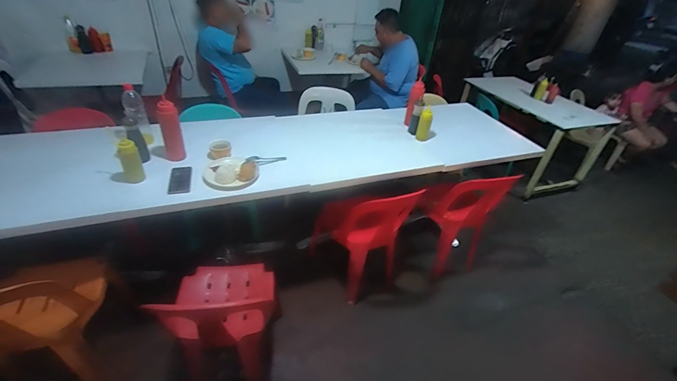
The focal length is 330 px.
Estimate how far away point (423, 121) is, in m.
1.820
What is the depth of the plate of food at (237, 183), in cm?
140.0
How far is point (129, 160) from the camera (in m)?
1.215
